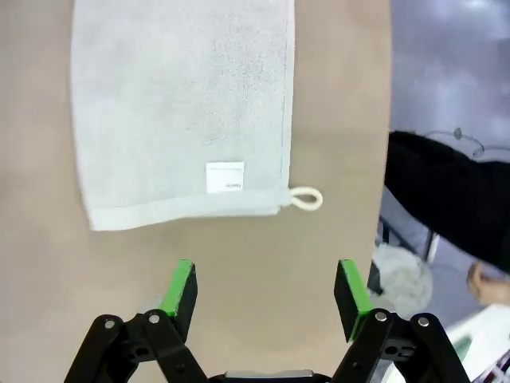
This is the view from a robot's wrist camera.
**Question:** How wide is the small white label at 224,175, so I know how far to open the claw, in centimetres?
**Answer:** 3.2 centimetres.

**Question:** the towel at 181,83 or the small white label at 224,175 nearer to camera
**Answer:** The towel.

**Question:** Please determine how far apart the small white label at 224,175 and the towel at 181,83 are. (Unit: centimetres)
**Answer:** 8.6 centimetres.

